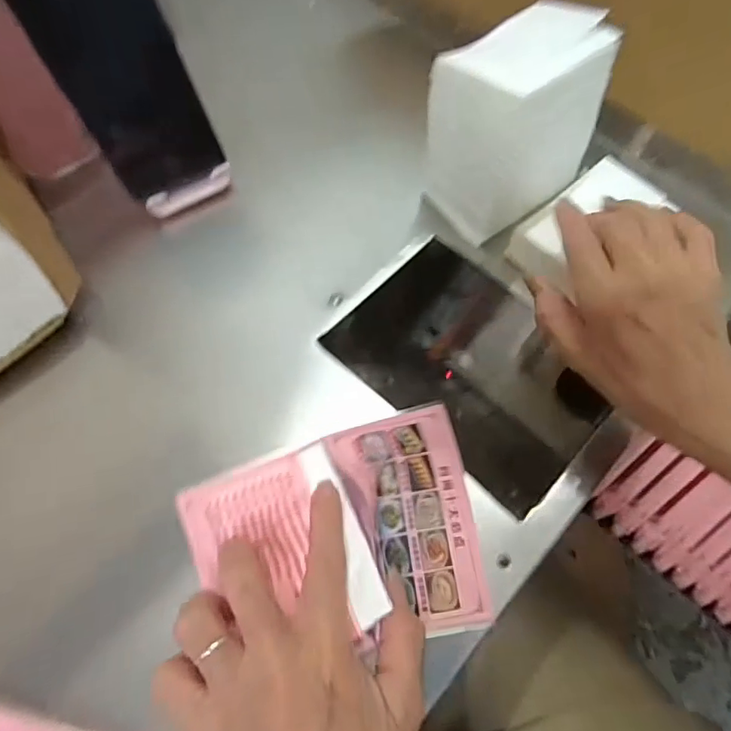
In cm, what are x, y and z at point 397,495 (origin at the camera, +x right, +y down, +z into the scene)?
(2.0, 7.6, 31.4)

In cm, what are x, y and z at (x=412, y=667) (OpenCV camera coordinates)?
(2.3, 14.2, 25.6)

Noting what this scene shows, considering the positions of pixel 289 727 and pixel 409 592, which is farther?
pixel 409 592

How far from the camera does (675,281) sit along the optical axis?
246mm

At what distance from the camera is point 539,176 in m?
0.356

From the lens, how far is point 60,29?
0.311 metres

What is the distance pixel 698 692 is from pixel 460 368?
0.755 meters

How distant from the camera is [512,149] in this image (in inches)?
12.70

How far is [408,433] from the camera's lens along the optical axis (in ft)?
1.017

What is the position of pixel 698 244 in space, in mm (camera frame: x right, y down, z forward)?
(179, -65, 272)

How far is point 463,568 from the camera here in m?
0.292

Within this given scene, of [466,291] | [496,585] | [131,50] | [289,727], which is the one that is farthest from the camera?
[466,291]

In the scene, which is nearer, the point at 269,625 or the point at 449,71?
the point at 269,625

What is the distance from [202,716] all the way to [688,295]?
292 mm

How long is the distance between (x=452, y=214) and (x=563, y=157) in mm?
86

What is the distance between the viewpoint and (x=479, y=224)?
37.8cm

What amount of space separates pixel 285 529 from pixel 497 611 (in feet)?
0.398

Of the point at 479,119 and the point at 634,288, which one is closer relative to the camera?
the point at 634,288

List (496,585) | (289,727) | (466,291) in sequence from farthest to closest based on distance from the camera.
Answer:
(466,291)
(496,585)
(289,727)

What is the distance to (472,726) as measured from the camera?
46.4cm

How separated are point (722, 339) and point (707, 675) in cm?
87.4

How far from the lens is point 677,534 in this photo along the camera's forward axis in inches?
14.64

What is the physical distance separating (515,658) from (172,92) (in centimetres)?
51.7
